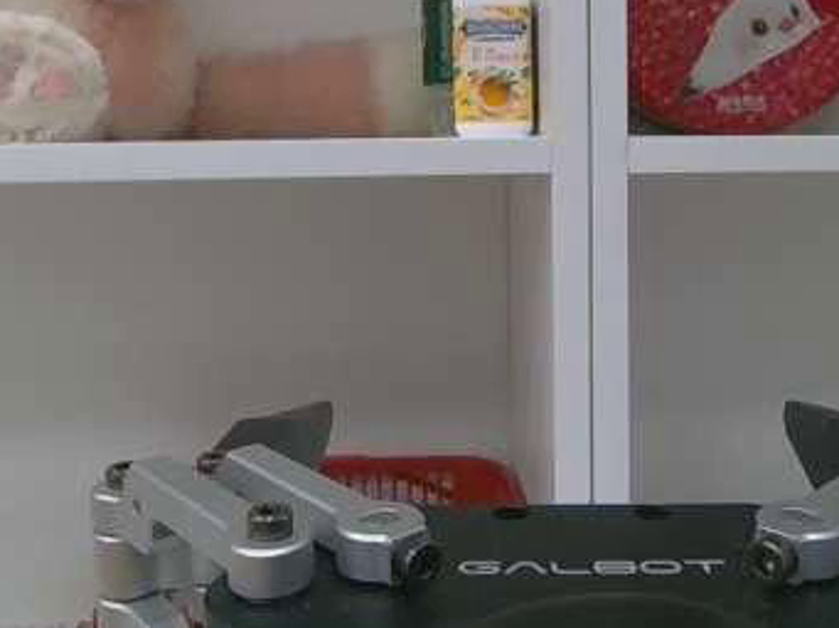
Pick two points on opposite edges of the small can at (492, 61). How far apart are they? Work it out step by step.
Actual span: about 4.1 cm
Edge pixels: (452, 63), (531, 61)
Span in the image = sqrt((531 - 452)^2 + (63 - 61)^2) = 79 px
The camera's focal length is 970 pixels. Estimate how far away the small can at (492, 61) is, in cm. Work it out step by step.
Depth = focal length * actual span / span in the image = 970 * 4.1 / 79 = 50.3 cm
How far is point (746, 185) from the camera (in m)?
0.731
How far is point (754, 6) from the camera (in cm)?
64.4
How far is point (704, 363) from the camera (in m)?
0.737
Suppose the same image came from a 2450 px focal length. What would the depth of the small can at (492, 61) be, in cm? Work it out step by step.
Depth = focal length * actual span / span in the image = 2450 * 4.1 / 79 = 127.2 cm
